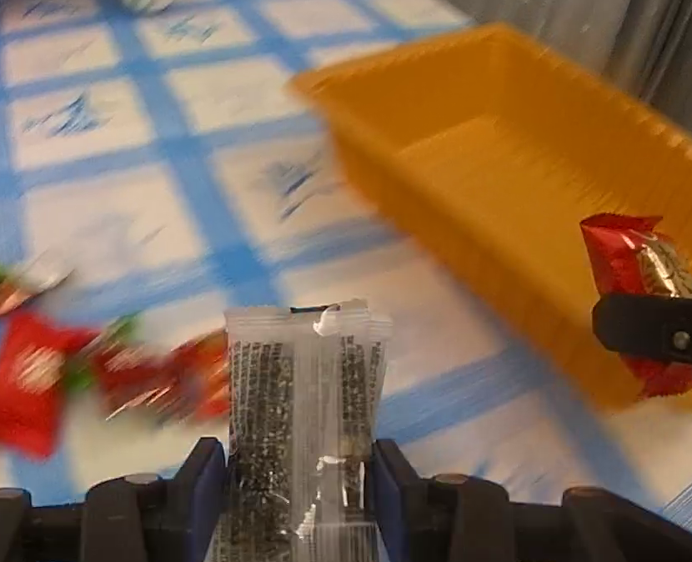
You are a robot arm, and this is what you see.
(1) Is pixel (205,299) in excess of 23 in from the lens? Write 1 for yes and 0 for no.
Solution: 0
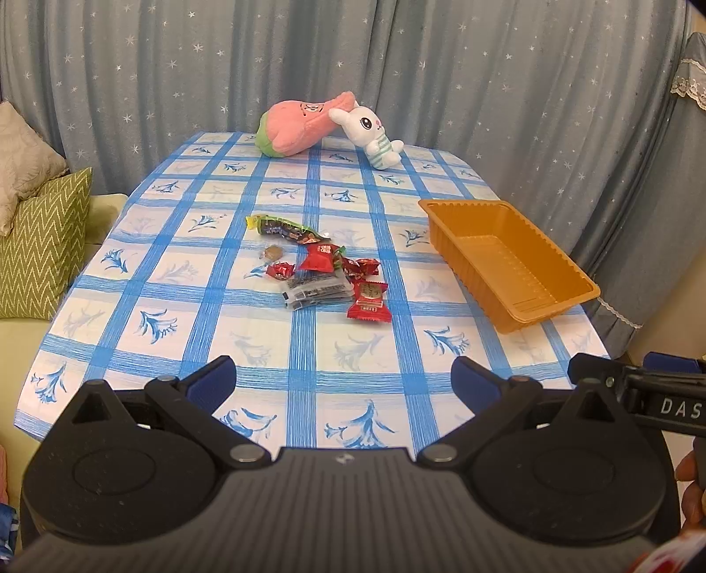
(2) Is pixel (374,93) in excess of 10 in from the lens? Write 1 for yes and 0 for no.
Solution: 1
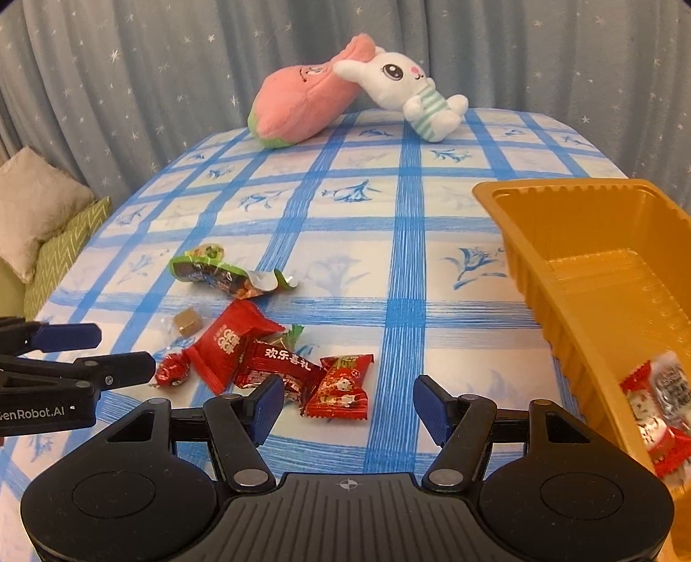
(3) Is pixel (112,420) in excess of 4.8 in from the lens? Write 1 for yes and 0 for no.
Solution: 1
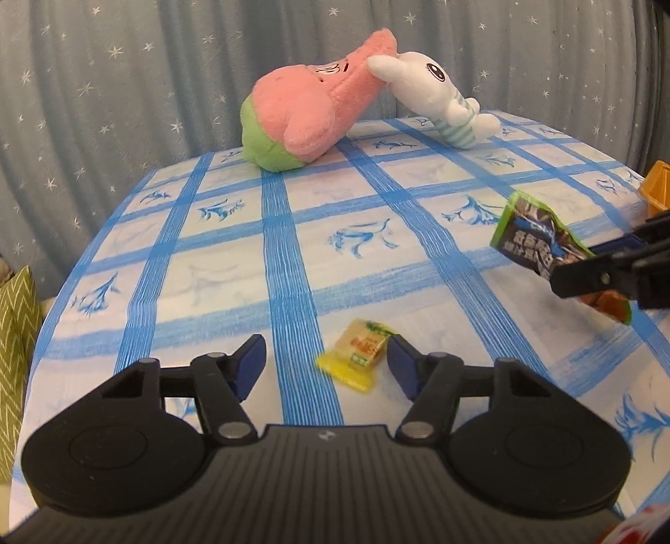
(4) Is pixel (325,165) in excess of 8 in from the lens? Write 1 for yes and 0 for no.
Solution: 1
